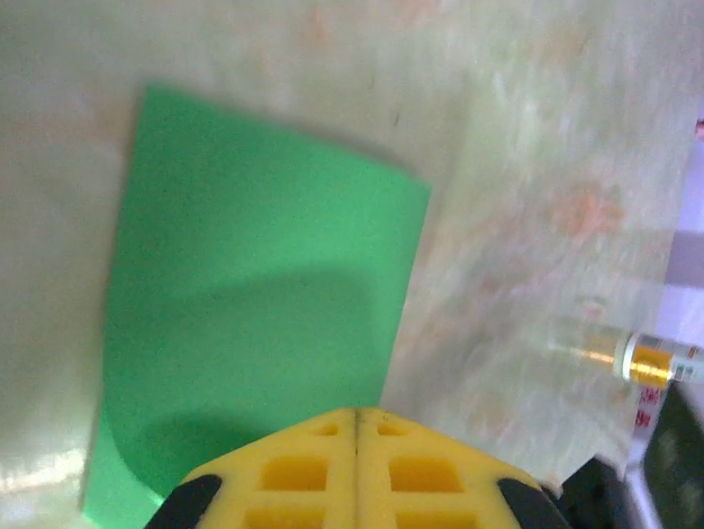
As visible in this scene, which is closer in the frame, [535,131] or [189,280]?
[189,280]

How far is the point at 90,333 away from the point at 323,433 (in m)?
0.059

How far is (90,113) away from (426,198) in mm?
120

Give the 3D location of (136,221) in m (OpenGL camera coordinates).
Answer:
(-0.050, 0.010, -0.101)

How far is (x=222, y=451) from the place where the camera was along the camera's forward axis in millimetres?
127

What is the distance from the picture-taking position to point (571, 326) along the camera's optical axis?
32.0 cm

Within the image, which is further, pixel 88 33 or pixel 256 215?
pixel 256 215

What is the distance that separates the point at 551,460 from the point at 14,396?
1.160ft

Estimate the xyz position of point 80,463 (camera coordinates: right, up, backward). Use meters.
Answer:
(-0.063, -0.046, -0.101)

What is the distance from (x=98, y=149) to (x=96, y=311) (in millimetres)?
36

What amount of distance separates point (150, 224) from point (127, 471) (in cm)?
6.1

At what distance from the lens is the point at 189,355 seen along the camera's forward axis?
0.380 ft

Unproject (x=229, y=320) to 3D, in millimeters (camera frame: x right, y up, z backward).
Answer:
(-34, -15, -123)

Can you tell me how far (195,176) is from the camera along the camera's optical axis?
0.360 feet

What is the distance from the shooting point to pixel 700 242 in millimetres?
548

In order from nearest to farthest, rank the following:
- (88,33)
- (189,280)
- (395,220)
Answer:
(88,33) → (189,280) → (395,220)

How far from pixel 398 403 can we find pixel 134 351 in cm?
11.3

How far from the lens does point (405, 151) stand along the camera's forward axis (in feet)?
0.537

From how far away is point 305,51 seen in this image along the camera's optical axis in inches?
4.98

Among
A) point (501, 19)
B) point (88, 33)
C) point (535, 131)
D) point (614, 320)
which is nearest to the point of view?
point (88, 33)

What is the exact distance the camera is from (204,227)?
11.3 centimetres

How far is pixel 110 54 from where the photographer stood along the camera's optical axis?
93 millimetres

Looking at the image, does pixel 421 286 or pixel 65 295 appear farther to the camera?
pixel 421 286
